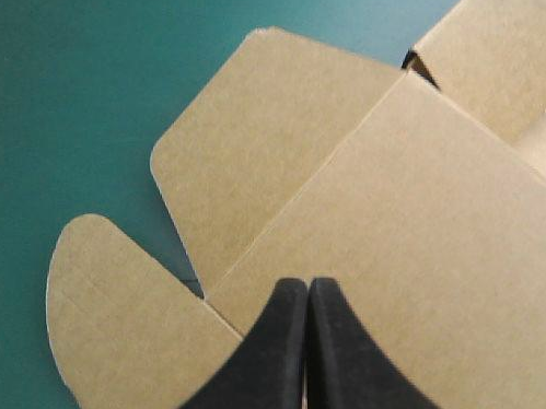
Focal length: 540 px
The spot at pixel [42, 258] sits 37.1 cm from the camera.
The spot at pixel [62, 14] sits 41.9 cm from the camera.
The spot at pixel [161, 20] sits 41.9 cm from the camera.
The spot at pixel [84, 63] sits 40.8 cm from the camera.
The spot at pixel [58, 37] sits 41.4 cm from the camera.
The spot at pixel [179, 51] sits 41.1 cm from the camera.
